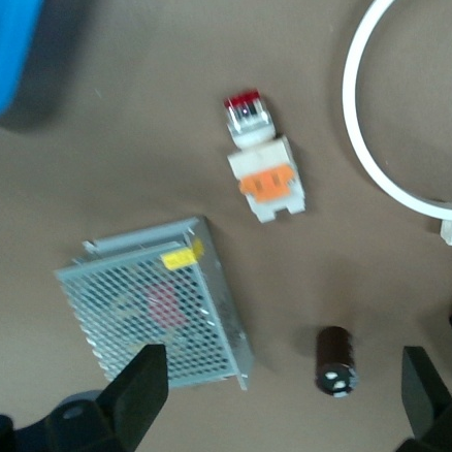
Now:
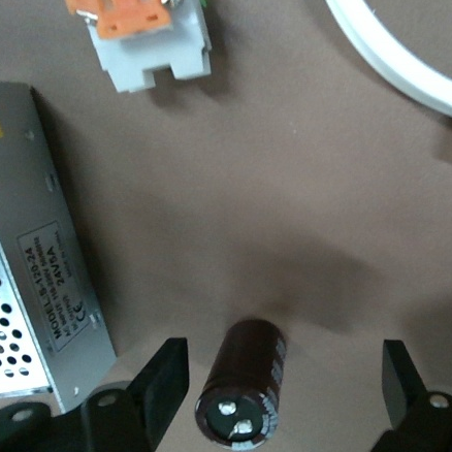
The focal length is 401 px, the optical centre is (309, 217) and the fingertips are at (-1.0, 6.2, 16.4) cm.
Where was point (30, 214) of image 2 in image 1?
[216, 286]
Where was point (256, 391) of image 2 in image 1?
[344, 365]
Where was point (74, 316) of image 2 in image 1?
[237, 336]
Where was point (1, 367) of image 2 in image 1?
[211, 365]
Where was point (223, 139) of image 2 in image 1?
[309, 233]
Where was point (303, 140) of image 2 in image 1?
[353, 230]
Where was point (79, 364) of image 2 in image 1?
[242, 360]
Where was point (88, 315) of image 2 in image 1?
[241, 334]
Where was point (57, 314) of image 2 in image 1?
[232, 336]
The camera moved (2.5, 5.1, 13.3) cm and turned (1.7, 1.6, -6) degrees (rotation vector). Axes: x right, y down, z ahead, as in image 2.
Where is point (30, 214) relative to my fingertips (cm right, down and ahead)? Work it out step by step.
In image 1: (216, 286)
Lens distortion: small
Corrected for the turn = (216, 286) rotated by (-1.7, -1.6, 6) degrees = (196, 288)
Shift in x = 196 - 30 = 166 px
Pixels from centre = 196 - 309 = -113 px
Depth = (focal length * move right - pixels from centre * move ahead) / shift = (401 * 2.5 - (-113) * 13.3) / 166 = (1002.5 - (-1502.9)) / 166 = 2505.4 / 166 = 15.1 cm
Right of the camera = (x - centre x) * depth / focal length = (30 - 309) * 15.1 / 401 = -10.5 cm
Down from the camera = (y - centre y) * depth / focal length = (214 - 217) * 15.1 / 401 = -0.1 cm
Offset = (right, down, depth) - fingertips = (-10.5, -0.1, 15.1) - (-1.0, 6.2, 16.4) = (-9.5, -6.3, -1.3) cm
Is that point where the fingertips would close? no
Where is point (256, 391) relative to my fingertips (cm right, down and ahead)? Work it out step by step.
In image 1: (344, 365)
Lens distortion: small
Corrected for the turn = (344, 365) rotated by (-1.7, -1.6, 6) degrees = (317, 381)
Shift in x = 317 - 256 = 61 px
Pixels from centre = 317 - 309 = 8 px
Depth = (focal length * move right - pixels from centre * move ahead) / shift = (401 * 2.5 - 8 * 13.3) / 61 = (1002.5 - 106.4) / 61 = 896.1 / 61 = 14.7 cm
Right of the camera = (x - centre x) * depth / focal length = (256 - 309) * 14.7 / 401 = -1.9 cm
Down from the camera = (y - centre y) * depth / focal length = (391 - 217) * 14.7 / 401 = 6.4 cm
Offset = (right, down, depth) - fingertips = (-1.9, 6.4, 14.7) - (-1.0, 6.2, 16.4) = (-0.9, 0.2, -1.7) cm
Is that point where the fingertips would close? yes
